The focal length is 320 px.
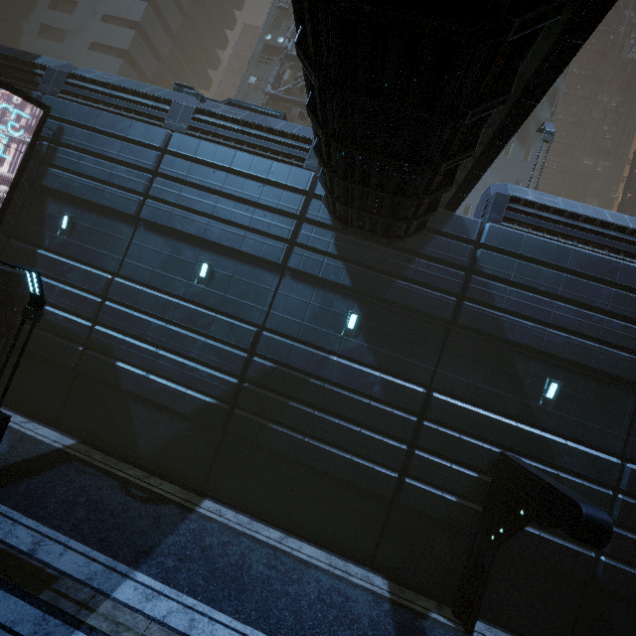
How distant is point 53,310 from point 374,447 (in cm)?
1263

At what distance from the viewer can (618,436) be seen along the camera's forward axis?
32.1ft

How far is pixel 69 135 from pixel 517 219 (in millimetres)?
17239

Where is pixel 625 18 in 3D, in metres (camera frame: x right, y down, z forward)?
(49.15, -47.87, 50.81)

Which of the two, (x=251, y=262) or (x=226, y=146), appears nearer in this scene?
(x=251, y=262)

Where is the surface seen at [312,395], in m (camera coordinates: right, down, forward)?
(-0.18, 2.57, 10.61)

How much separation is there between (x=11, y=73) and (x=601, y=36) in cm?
7553

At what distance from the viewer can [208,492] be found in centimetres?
1082

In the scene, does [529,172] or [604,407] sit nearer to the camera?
[604,407]

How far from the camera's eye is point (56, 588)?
243 inches

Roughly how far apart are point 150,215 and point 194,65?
125ft

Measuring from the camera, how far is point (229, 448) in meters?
10.9

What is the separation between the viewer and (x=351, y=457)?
10.3 meters

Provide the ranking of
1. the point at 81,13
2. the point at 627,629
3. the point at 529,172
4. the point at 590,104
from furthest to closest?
the point at 590,104, the point at 81,13, the point at 529,172, the point at 627,629

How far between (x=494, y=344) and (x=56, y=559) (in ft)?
41.6

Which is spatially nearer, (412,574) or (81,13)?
(412,574)

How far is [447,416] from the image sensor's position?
10.1m

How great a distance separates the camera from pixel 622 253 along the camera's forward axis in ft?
34.9

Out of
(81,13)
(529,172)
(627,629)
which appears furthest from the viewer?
(81,13)

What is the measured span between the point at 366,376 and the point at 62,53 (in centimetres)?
4247

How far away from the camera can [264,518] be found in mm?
10547

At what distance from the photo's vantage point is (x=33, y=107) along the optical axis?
12922mm

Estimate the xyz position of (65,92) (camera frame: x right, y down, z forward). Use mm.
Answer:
(-10668, -9495, 13414)
